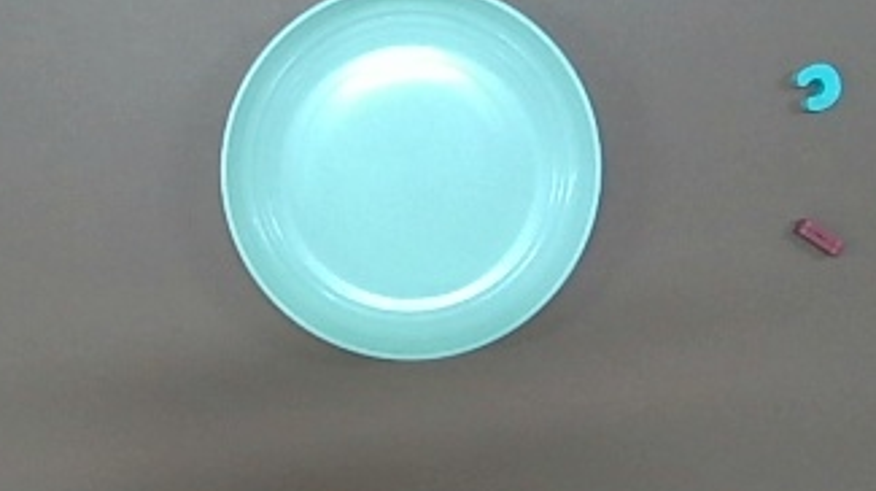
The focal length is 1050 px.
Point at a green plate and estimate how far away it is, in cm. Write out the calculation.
Position in the image: (411, 144)
Edges: (222, 169), (599, 169)
Apparent size = 599 - 222 = 377 px
Real size ≈ 19.6 cm
Depth = focal length · real size / apparent size = 1050 · 19.6 / 377 = 54.6 cm
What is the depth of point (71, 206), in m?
0.571
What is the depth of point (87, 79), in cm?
55.9
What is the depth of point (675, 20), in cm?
55.5
